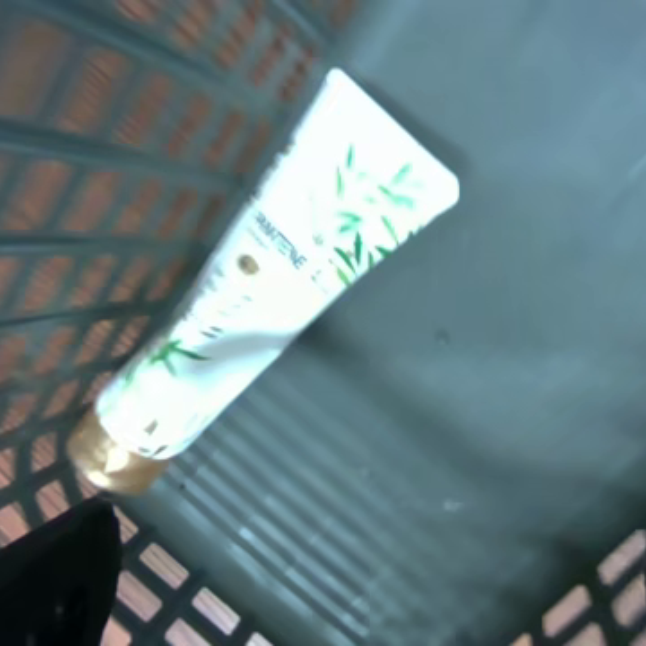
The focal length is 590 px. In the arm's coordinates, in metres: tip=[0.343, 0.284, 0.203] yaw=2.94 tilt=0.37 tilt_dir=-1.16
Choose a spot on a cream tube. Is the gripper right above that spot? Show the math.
Cream tube: at (356, 187)
Going straight down, the gripper lands at: (455, 339)
Error right in the image ≈ -0.041 m
Error up in the image ≈ 0.066 m
Image right, in the arm's axes = (cos(yaw), sin(yaw)) = (cos(2.94), sin(2.94)) = (-0.980, 0.200)
Image up, in the arm's axes = (-sin(yaw), cos(yaw)) = (-0.200, -0.980)
Move = error right × image right + error up × image up = -0.041 × (-0.980, 0.200) + 0.066 × (-0.200, -0.980) = (0.027, -0.073) m
New position = tip + move = (0.343, 0.284) + (0.027, -0.073) = (0.370, 0.211) m
Distance to move = √(0.027² + (-0.073)²) = 0.078 m
Lined up (within 0.02 m)? 0.078 ≥ 0.02, so no
